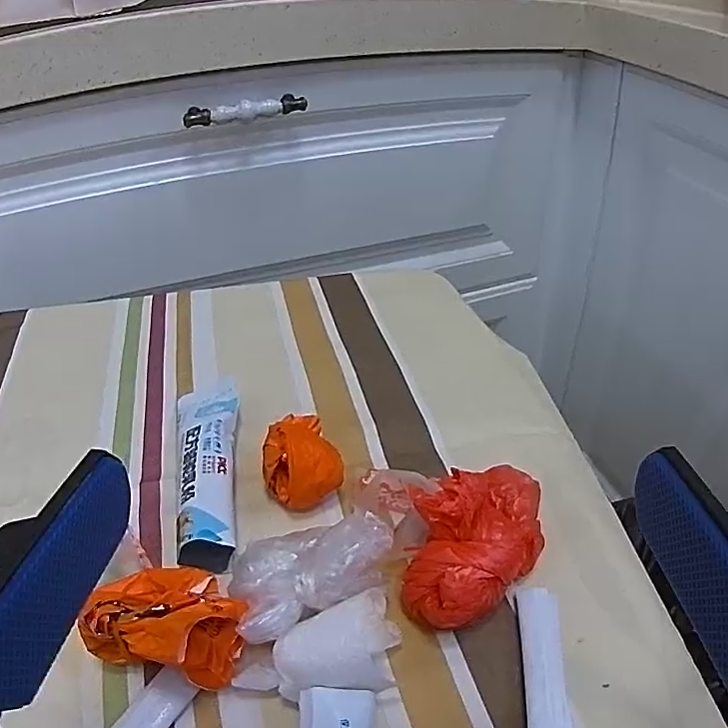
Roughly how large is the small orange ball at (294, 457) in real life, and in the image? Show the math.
Physical size ≈ 4.8 cm
Edge pixels: (273, 422), (322, 503)
Size in pixels = sqrt((322 - 273)^2 + (503 - 422)^2) = 95 px
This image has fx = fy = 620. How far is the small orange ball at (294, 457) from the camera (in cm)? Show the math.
Distance from the camera = focal length * physical size / size in pixels = 620 * 4.8 / 95 = 31.3 cm
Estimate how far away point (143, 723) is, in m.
0.19
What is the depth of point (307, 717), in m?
0.19
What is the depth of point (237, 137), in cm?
58.0
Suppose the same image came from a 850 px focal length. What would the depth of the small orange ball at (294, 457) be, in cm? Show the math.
Distance from the camera = focal length * physical size / size in pixels = 850 * 4.8 / 95 = 42.9 cm
